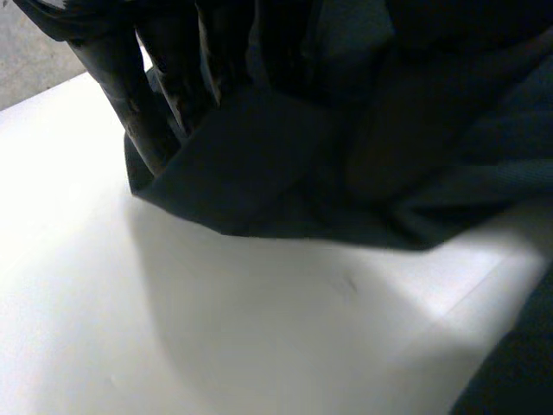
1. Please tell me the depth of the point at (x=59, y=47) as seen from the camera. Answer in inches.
Approximately 17.6 in
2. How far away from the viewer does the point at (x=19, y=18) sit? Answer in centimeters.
Approximately 41.4 cm
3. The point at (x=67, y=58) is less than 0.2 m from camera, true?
No
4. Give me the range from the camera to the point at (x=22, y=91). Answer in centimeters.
Approximately 44.6 cm
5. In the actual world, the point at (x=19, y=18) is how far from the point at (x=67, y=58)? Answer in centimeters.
Approximately 6.1 cm
